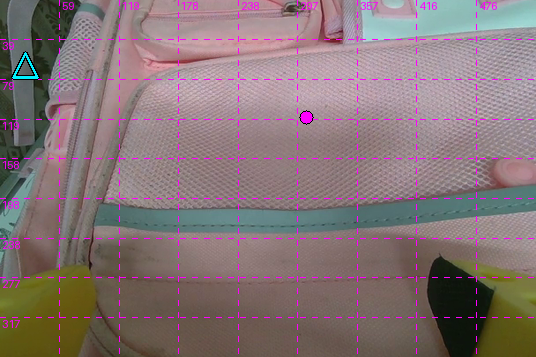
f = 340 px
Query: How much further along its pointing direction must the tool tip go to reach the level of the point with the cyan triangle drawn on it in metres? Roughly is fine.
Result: 0.26
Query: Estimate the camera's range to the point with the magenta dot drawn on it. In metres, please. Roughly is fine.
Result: 0.16
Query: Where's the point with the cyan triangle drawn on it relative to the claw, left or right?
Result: left
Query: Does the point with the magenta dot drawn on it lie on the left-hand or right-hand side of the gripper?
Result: right
